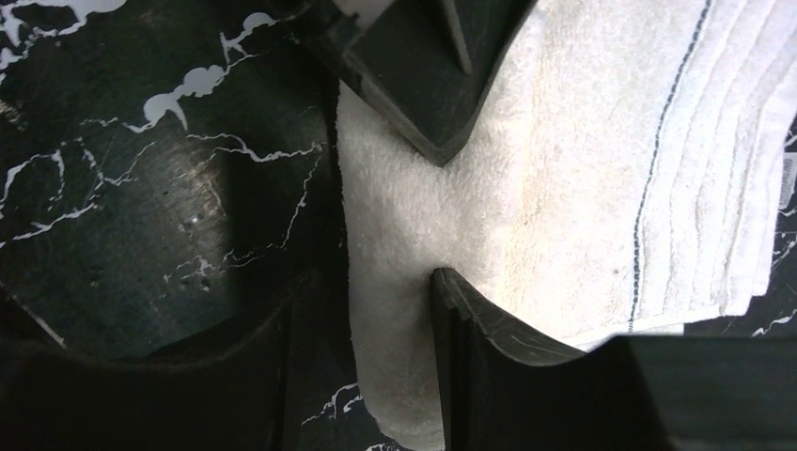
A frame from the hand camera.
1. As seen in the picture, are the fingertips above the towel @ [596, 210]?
No.
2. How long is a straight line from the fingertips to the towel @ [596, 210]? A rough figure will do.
Around 9 centimeters to the towel @ [596, 210].
